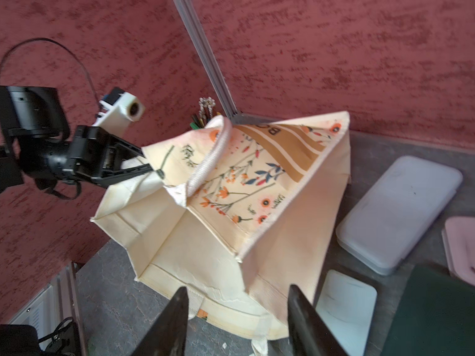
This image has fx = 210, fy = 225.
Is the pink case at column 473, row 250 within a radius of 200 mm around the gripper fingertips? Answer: nope
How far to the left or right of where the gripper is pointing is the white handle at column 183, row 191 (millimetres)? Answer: left 55 mm
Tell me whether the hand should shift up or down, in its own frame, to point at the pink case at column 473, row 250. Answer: down
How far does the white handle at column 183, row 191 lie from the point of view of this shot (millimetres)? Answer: 216 mm
